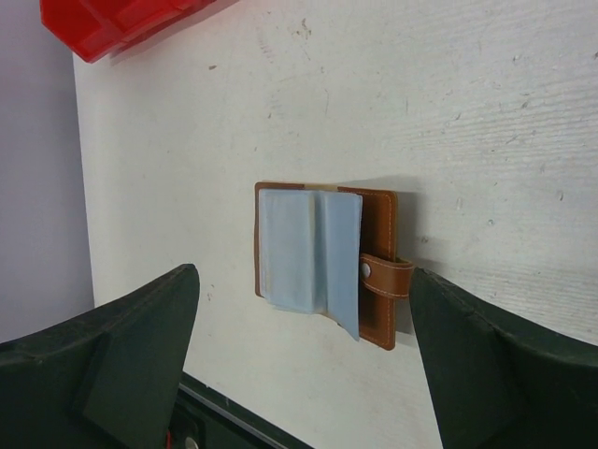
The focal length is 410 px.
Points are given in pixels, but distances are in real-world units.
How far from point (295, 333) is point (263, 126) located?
184mm

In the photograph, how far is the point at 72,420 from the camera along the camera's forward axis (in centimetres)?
7.1

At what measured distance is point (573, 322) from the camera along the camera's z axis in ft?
0.67

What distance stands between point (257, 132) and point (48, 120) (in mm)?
509

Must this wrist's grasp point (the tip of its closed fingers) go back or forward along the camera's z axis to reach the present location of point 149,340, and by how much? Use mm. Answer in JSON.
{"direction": "back", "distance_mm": 46}

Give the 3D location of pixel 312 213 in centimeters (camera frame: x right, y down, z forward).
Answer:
(1.1, -0.8, 31.0)

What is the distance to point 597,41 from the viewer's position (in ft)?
0.61

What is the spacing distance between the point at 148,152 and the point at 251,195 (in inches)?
8.30

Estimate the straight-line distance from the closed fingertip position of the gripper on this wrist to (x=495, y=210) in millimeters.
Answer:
138

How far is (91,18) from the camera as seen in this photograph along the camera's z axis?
0.52m

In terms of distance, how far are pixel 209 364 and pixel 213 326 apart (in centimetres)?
4.9

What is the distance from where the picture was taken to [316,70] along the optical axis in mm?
310

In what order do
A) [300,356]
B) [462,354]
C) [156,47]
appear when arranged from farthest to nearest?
[156,47]
[300,356]
[462,354]

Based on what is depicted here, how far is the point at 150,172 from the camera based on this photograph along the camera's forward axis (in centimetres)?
51.7

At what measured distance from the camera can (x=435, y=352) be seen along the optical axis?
0.12 metres

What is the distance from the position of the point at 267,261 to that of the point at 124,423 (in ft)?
0.85

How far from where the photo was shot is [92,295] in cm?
75.2

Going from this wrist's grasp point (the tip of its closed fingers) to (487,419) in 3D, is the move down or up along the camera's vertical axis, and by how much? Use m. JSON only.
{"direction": "down", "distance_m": 0.023}

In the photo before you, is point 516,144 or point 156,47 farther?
point 156,47

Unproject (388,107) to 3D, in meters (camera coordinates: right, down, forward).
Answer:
(0.060, -0.078, 0.269)

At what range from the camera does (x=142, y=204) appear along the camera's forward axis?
543mm

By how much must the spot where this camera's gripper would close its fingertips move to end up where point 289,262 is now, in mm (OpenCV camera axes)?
(-9, 13, 180)

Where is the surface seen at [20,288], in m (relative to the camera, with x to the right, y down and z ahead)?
(-0.458, 0.105, 0.674)

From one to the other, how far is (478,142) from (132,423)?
0.712 feet

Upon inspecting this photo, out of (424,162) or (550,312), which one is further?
(424,162)

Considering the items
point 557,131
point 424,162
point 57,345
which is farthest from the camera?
point 424,162

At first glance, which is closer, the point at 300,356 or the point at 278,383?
the point at 300,356
